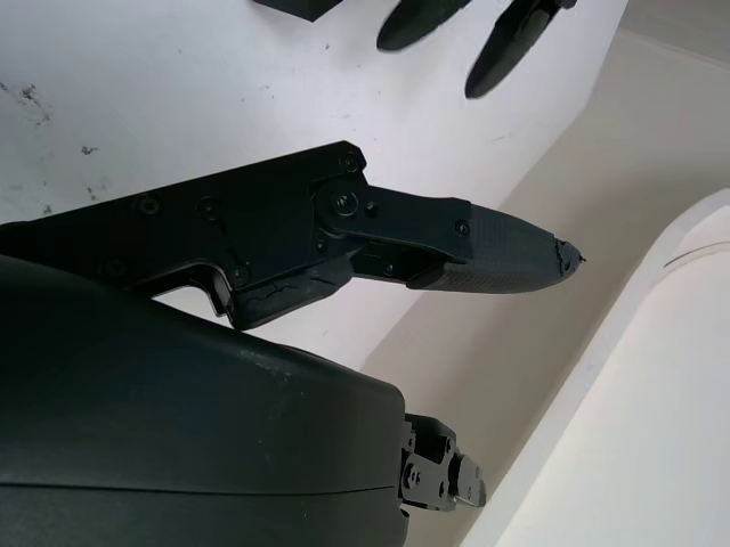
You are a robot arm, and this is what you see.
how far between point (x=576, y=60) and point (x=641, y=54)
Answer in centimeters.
50.5

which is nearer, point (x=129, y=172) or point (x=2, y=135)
point (x=2, y=135)

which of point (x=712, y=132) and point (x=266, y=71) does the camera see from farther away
point (x=712, y=132)

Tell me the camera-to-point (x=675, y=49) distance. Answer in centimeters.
106.9

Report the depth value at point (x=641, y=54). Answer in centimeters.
103.1

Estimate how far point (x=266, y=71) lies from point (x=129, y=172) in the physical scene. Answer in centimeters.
8.6

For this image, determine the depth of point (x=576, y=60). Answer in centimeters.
68.0

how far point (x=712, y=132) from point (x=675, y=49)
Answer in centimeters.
23.5

